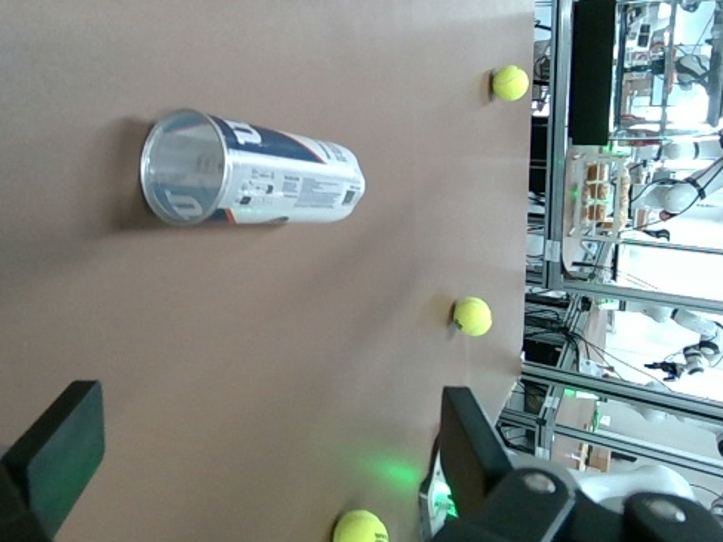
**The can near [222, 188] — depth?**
~38.5 centimeters

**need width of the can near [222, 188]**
~7.3 centimeters

